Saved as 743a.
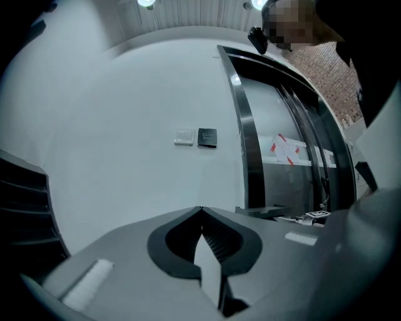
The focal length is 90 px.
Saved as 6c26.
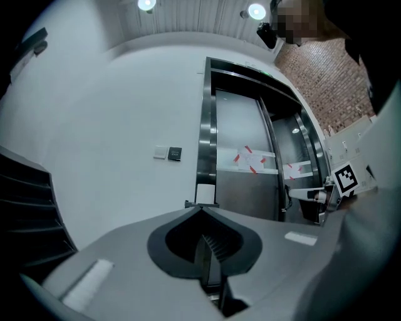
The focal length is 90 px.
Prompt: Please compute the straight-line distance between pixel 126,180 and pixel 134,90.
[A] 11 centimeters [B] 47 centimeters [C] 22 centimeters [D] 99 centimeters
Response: [D]

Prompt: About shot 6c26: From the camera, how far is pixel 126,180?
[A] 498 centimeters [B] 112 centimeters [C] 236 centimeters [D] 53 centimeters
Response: [D]

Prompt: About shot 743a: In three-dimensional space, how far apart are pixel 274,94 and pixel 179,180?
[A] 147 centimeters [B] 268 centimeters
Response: [A]

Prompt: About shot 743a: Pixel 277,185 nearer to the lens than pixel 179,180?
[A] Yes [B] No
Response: [B]

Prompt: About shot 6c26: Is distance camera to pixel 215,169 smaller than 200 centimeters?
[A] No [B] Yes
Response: [B]

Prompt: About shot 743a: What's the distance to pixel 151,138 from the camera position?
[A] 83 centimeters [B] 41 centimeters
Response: [B]

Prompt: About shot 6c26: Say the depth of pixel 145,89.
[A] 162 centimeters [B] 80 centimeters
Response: [B]

